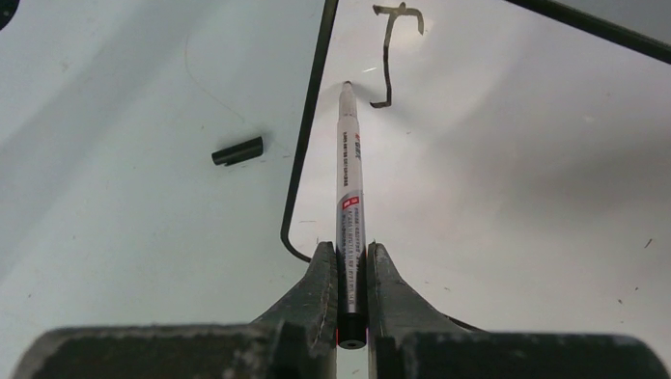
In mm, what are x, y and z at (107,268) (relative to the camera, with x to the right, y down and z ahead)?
(-180, 63, 334)

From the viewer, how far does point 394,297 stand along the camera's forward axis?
0.298 ft

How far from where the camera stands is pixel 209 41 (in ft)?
1.20

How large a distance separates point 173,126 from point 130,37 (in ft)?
0.30

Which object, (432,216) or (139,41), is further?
(139,41)

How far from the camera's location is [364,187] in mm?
248

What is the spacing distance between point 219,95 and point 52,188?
15.5cm

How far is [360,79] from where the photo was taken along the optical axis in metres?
0.21

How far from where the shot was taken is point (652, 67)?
0.16 meters

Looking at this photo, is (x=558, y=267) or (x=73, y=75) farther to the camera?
(x=73, y=75)

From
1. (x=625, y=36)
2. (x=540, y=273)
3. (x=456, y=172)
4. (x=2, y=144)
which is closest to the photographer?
(x=625, y=36)

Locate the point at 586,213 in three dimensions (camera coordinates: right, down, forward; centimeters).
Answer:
(13.0, 1.2, 20.7)

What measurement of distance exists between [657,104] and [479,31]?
8.1 centimetres

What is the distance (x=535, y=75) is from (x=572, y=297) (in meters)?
0.14

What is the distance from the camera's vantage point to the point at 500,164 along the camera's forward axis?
20.8 centimetres

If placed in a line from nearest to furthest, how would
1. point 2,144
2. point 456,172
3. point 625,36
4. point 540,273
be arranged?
point 625,36 → point 456,172 → point 540,273 → point 2,144

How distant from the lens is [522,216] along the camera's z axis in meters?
0.22

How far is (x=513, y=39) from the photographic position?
0.17 meters

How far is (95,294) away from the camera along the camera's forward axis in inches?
13.02

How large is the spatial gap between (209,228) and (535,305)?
245 mm

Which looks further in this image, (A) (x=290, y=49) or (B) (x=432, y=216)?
(A) (x=290, y=49)

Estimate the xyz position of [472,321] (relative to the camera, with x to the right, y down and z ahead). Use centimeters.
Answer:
(9.8, 9.4, 28.7)

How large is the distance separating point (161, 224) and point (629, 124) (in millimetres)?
319
